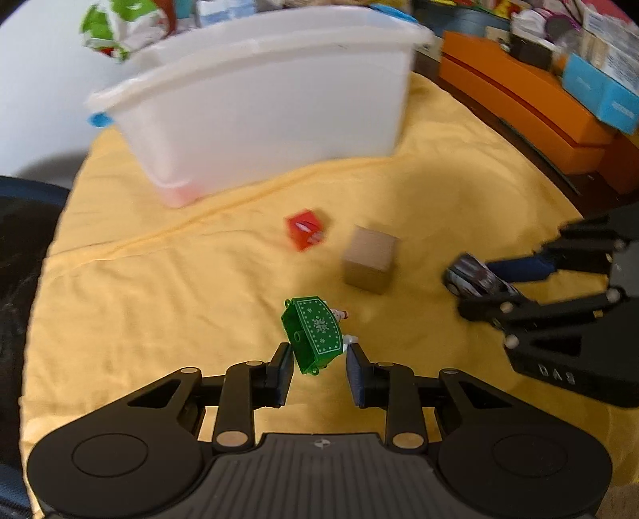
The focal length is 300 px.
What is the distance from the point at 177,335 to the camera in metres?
0.188

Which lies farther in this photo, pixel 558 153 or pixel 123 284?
pixel 558 153

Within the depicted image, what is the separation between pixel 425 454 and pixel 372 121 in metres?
0.250

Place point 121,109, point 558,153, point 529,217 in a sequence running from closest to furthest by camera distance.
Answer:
point 121,109 → point 529,217 → point 558,153

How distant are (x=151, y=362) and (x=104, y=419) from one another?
5.47 inches

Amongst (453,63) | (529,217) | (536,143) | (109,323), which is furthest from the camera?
(453,63)

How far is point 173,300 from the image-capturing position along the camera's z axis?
7.96 inches

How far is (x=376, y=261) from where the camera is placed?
0.178 meters

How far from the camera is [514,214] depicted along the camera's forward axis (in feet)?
0.726

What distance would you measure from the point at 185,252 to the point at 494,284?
22.8cm

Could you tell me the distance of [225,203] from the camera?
246mm

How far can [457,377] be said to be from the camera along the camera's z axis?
9.0 cm

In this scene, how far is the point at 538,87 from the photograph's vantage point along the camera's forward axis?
247 mm

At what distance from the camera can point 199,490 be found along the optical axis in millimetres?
42

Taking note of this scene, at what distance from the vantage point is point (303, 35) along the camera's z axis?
14.3 cm

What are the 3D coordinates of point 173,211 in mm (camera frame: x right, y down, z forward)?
(-135, -67, 250)

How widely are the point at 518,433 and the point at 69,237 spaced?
399 millimetres

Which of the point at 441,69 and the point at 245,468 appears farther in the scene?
the point at 441,69

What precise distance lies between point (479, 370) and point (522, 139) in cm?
35.7

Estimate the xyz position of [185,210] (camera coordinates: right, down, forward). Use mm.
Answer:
(-122, -67, 248)

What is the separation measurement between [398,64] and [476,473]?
0.819 feet

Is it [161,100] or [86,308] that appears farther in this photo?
[86,308]

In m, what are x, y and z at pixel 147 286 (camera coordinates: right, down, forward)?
(-0.135, 0.003, 0.209)
